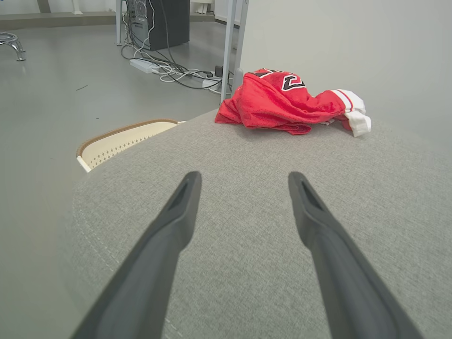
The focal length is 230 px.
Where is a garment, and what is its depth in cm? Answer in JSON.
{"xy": [272, 102], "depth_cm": 32.2}
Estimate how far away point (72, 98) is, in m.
1.125
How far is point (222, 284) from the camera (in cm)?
16.9
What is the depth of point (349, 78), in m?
0.727
